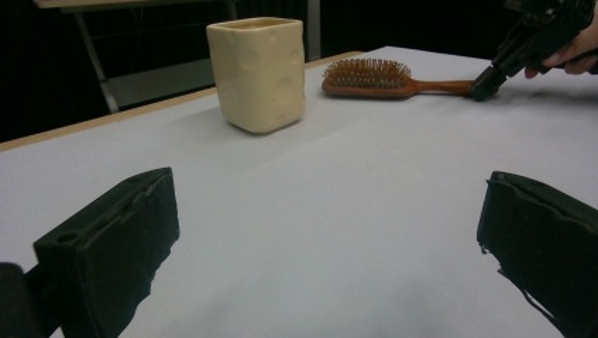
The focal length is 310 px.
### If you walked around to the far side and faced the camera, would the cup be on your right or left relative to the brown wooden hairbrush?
Right

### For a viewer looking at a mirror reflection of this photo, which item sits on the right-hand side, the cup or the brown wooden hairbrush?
The cup

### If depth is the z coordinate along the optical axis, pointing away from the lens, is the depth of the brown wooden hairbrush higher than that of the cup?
Yes

